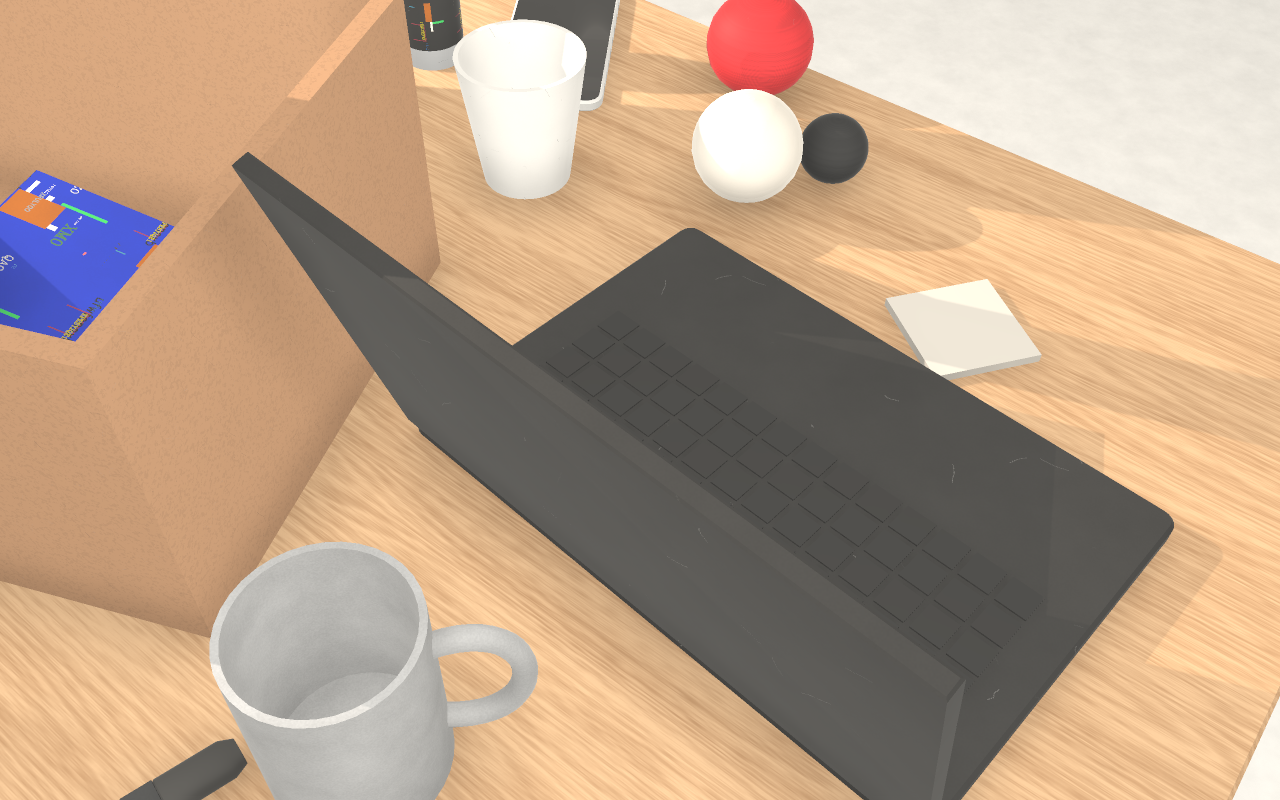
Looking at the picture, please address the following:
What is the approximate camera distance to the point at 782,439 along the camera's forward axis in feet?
1.907

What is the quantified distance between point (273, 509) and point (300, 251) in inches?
5.60

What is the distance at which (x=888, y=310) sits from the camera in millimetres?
663

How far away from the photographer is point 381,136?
1.876ft

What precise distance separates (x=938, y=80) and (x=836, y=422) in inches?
79.57

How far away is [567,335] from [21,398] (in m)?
0.281

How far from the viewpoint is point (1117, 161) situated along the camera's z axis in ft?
7.383

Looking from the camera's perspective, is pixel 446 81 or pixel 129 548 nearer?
pixel 129 548

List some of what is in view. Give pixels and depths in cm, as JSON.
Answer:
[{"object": "mug", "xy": [338, 658], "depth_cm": 48.9}]

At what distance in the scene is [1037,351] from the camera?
0.637 metres

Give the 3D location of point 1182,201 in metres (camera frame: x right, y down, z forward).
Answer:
(0.997, -0.365, 2.171)

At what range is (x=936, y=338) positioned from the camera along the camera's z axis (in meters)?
0.642

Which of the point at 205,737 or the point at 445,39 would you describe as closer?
the point at 205,737

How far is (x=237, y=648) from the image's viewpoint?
428 millimetres

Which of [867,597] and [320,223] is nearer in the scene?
[320,223]

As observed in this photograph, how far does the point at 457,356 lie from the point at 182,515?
152 mm

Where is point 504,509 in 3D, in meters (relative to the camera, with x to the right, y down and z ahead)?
(-0.065, 0.052, 0.566)

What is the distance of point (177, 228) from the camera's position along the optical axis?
439 millimetres
